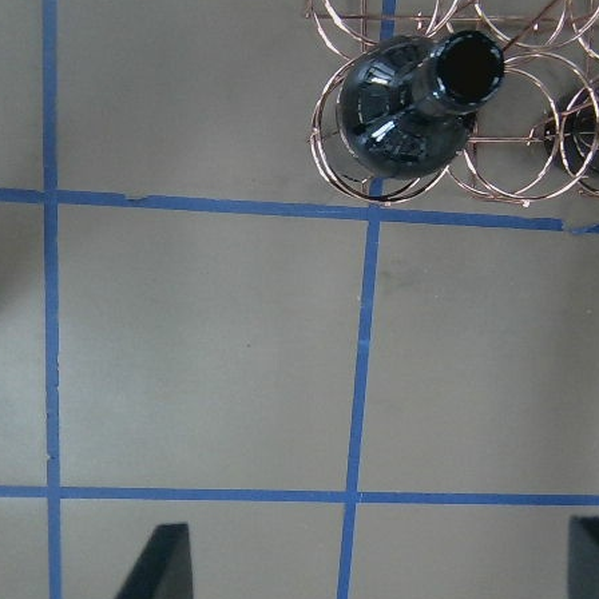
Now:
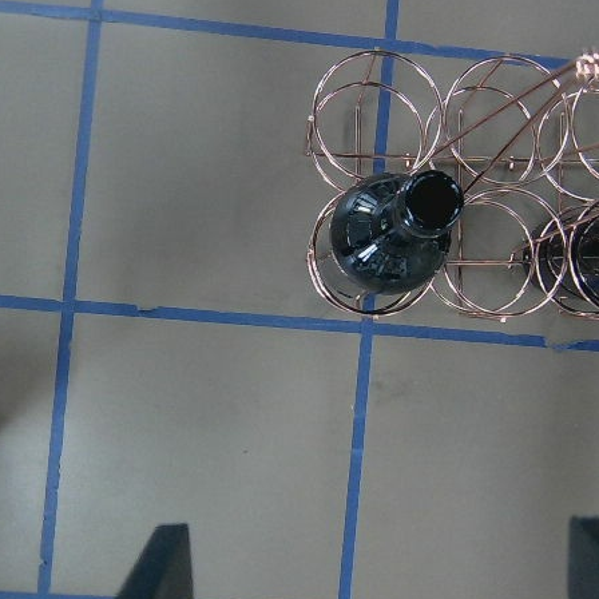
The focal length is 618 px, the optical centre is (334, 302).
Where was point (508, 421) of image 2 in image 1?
[520, 309]
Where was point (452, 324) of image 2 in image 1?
[465, 208]
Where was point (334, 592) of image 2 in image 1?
[342, 478]
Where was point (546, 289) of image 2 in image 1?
[570, 169]
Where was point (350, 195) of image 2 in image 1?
[362, 65]
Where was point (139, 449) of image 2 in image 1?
[139, 345]
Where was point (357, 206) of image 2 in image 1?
[371, 77]
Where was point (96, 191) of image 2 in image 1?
[68, 64]
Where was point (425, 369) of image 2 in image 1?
[436, 257]
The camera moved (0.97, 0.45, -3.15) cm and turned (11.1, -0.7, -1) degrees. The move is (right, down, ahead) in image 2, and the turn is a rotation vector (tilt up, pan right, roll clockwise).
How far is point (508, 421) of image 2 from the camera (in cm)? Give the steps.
In image 1: (520, 309)
Lens distortion: small
Without the rotation = (520, 309) rotated by (-11.1, 0.7, 1) degrees = (531, 434)
Parallax in x = 531 − 508 = 23 px
Pixels from centre = 531 − 334 = 197 px
Depth = (focal length × move right − pixels from centre × move ahead) / parallax = (618 × 0.97 − 197 × (-3.15)) / 23 = (599.46 − (-620.55)) / 23 = 1220.01 / 23 = 53.0 cm
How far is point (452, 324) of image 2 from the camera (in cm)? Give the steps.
In image 1: (465, 208)
Lens distortion: small
Without the rotation = (465, 208) rotated by (-11.1, 0.7, 1) degrees = (472, 331)
Parallax in x = 472 − 452 = 20 px
Pixels from centre = 472 − 334 = 138 px
Depth = (focal length × move right − pixels from centre × move ahead) / parallax = (618 × 0.97 − 138 × (-3.15)) / 20 = (599.46 − (-434.7)) / 20 = 1034.16 / 20 = 51.7 cm
